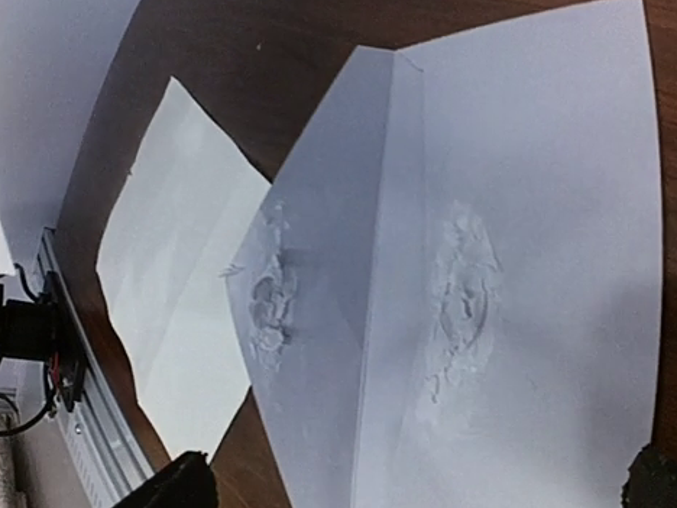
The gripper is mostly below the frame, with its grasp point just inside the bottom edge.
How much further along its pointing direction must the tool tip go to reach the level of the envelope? approximately 18.9 centimeters
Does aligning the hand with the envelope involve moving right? no
